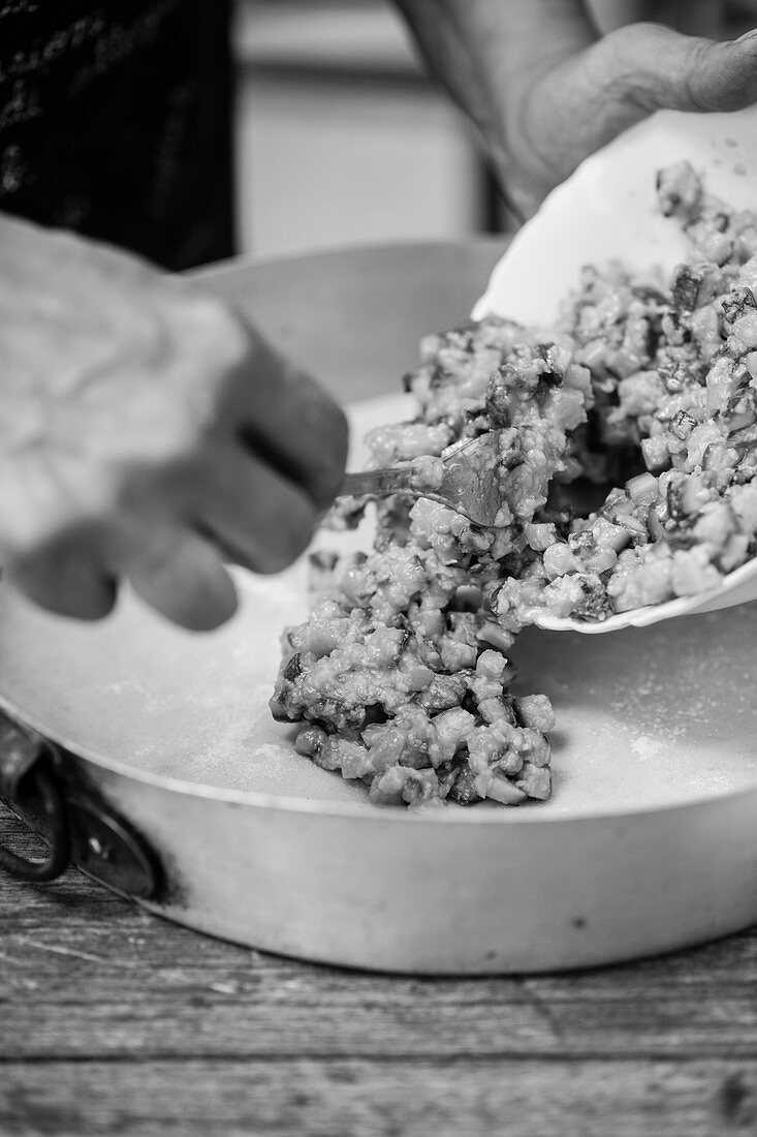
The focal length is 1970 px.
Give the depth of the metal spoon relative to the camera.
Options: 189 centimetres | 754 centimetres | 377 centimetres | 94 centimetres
94 centimetres
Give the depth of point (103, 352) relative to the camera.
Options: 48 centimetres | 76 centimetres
76 centimetres
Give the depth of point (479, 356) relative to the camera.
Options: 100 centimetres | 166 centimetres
100 centimetres
